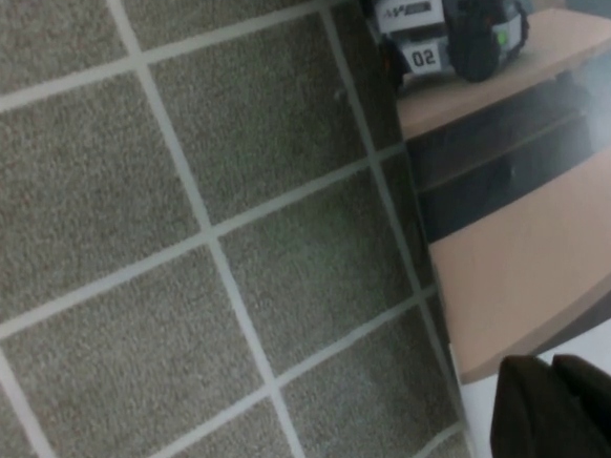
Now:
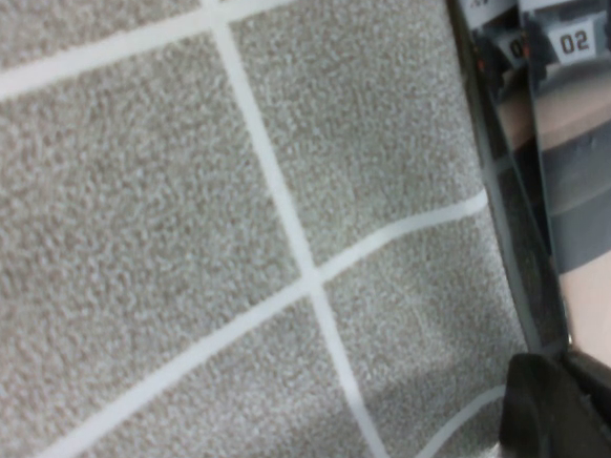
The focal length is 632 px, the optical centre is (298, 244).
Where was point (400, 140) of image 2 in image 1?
[276, 141]
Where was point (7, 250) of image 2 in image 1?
[0, 199]
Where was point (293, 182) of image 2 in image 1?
[195, 167]
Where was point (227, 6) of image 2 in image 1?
[146, 55]
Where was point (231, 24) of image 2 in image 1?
[149, 65]
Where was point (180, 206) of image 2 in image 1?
[110, 178]
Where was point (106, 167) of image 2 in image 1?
[62, 152]
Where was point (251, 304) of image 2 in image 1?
[161, 245]
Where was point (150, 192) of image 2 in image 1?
[91, 169]
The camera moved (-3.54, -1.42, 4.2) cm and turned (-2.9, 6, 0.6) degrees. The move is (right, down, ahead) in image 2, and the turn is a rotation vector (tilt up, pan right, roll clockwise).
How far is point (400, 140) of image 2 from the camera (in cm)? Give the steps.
Match in image 1: (276, 141)
Lens distortion: small
With the camera's turn undone = (276, 141) rotated by (2.9, -6, -0.6) degrees = (207, 107)
Parallax in x = 207 − 400 = -193 px
Pixels from centre = 207 − 298 = -91 px
Depth = (focal length × move right − pixels from centre × move ahead) / parallax = (632 × (-3.54) − (-91) × 4.2) / (-193) = (-2237.28 − (-382.2)) / (-193) = -1855.08 / (-193) = 9.6 cm
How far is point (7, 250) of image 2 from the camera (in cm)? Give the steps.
Match in image 1: (0, 199)
Lens distortion: small
With the camera's turn undone = (0, 199) rotated by (2.9, -6, -0.6) degrees = (-88, 167)
Parallax in x = -88 − 7 = -95 px
Pixels from centre = -88 − 298 = -386 px
Depth = (focal length × move right − pixels from centre × move ahead) / parallax = (632 × (-3.54) − (-386) × 4.2) / (-95) = (-2237.28 − (-1621.2)) / (-95) = -616.08 / (-95) = 6.5 cm
